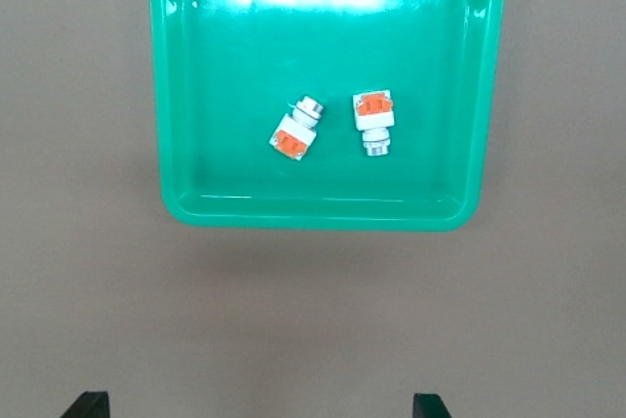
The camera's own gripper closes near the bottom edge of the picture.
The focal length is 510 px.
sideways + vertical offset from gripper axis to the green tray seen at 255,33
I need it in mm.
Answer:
Left 31 millimetres, then up 210 millimetres
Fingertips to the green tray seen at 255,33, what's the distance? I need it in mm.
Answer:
About 425 millimetres
